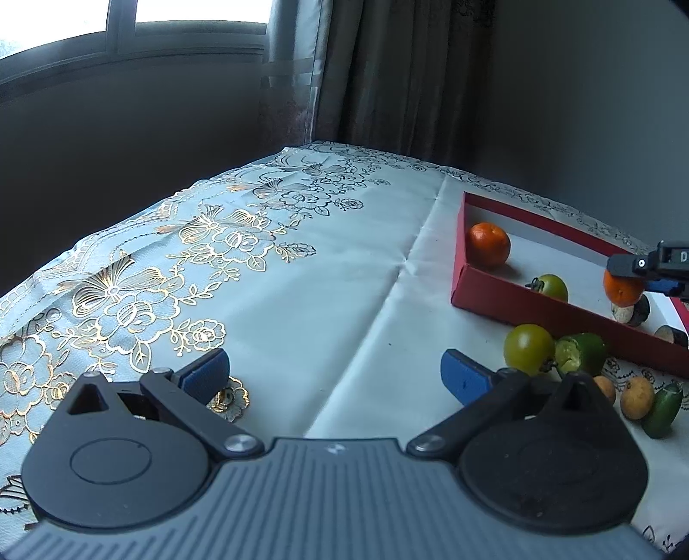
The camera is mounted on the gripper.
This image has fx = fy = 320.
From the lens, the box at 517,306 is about 20 cm away.
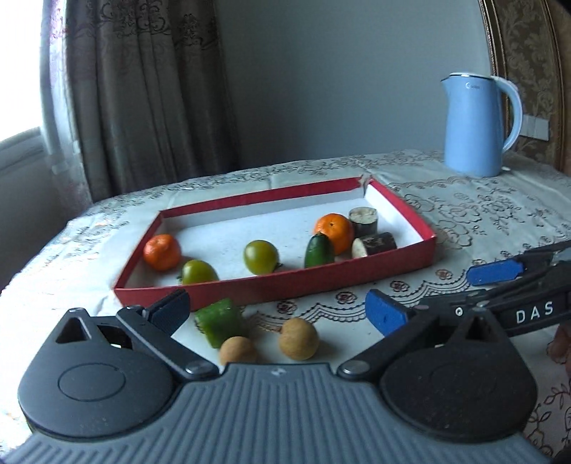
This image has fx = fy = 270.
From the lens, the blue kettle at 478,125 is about 42 cm away.
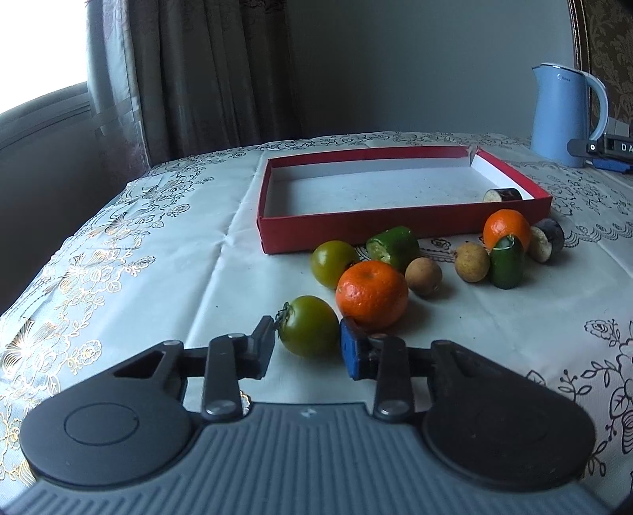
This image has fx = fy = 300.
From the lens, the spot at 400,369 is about 8 cm away.
